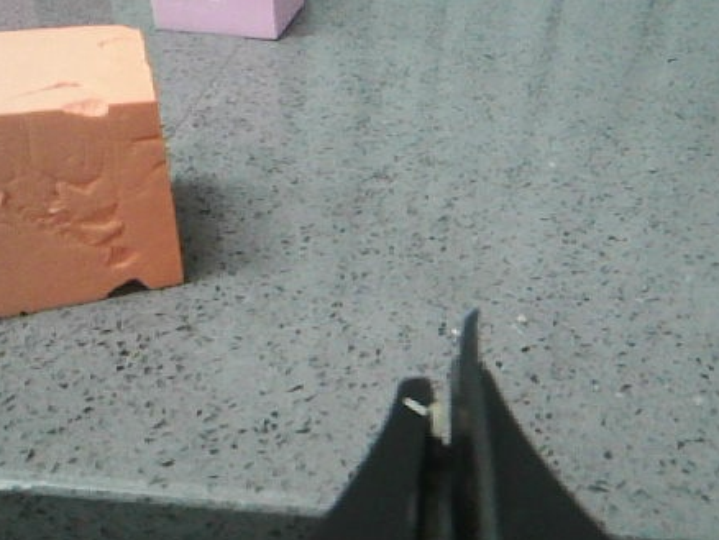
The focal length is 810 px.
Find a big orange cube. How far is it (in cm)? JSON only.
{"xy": [41, 192], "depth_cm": 20.6}
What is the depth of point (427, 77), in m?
0.377
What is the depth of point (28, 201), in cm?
20.6
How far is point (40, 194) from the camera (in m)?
0.206
